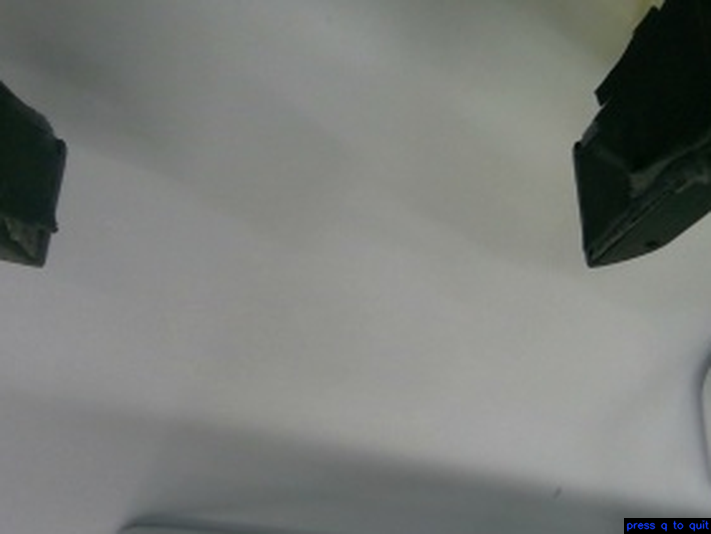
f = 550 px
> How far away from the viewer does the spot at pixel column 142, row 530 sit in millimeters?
Approx. 169 mm.
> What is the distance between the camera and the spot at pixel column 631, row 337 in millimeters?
Approx. 192 mm.
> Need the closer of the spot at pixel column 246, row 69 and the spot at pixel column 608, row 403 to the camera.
The spot at pixel column 246, row 69.
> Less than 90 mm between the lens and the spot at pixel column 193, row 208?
No.
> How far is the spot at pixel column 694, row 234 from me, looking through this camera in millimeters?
Approx. 178 mm.
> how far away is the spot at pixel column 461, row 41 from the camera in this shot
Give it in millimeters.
Approx. 133 mm.
